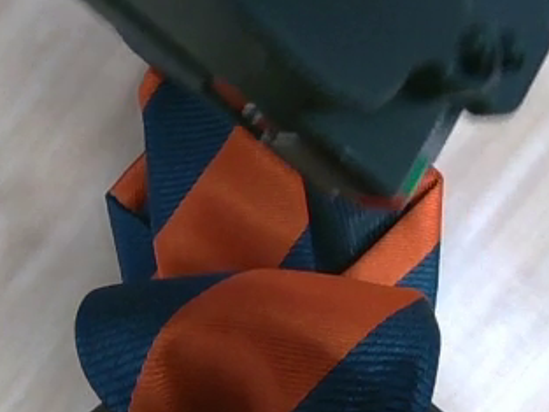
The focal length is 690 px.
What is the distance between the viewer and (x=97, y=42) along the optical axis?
0.485 ft

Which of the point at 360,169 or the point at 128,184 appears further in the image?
the point at 128,184

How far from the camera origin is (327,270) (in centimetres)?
13.4

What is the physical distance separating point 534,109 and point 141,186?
0.085 meters

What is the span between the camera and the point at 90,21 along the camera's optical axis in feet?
0.485

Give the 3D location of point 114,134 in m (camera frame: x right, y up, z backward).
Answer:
(-0.034, 0.015, -0.149)

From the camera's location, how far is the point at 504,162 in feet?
0.491

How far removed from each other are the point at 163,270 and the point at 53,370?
3.9cm

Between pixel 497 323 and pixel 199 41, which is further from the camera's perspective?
pixel 497 323

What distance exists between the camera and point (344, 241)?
0.135 meters

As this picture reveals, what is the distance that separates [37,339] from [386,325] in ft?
0.282

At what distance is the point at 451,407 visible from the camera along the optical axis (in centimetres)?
15.2

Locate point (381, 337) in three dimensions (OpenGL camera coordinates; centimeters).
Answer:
(1.6, -1.9, -9.9)

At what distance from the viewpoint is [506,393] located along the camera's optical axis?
15.2 centimetres

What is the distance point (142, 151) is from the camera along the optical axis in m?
0.149

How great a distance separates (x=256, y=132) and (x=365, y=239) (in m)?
0.079

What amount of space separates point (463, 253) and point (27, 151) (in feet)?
0.316

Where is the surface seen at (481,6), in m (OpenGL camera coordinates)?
(0.017, 0.016, -0.058)

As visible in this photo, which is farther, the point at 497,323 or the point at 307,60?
the point at 497,323

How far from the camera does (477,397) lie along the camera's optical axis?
15.2cm

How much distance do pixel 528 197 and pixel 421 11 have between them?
111 millimetres
